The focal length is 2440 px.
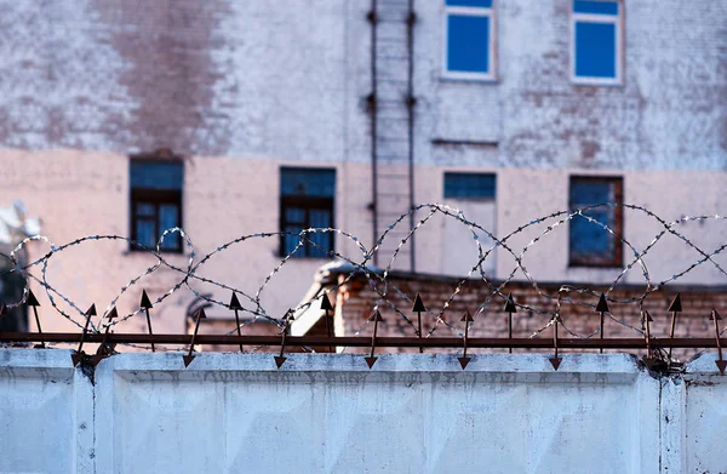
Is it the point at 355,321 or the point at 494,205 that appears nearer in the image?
the point at 355,321

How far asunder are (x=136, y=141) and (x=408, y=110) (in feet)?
13.7

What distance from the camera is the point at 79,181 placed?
3577 cm

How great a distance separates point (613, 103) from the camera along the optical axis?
125ft

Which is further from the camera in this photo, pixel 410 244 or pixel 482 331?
pixel 410 244

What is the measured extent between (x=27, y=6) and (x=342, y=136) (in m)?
5.07

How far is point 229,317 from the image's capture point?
34.6m

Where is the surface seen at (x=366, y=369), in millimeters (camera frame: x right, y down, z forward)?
(18, 779, 14402)

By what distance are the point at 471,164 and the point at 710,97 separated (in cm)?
417

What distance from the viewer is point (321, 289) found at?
2365cm

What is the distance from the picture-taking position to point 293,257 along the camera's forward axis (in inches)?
1434

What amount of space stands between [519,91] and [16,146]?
778 centimetres

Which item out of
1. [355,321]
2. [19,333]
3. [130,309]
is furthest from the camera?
[130,309]

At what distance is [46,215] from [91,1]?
3274 mm

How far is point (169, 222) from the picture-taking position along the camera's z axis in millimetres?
36234

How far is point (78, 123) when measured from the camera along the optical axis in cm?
3592

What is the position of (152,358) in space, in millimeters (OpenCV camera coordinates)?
(-1239, 710, 14300)

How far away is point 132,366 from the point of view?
1427cm

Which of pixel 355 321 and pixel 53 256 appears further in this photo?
pixel 53 256

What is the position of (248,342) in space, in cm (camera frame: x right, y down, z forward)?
(-68, 62, 1446)

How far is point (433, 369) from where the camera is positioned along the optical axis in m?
14.4

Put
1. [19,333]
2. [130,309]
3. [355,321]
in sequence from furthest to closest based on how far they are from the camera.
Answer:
[130,309] → [355,321] → [19,333]

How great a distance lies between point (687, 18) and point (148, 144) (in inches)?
350
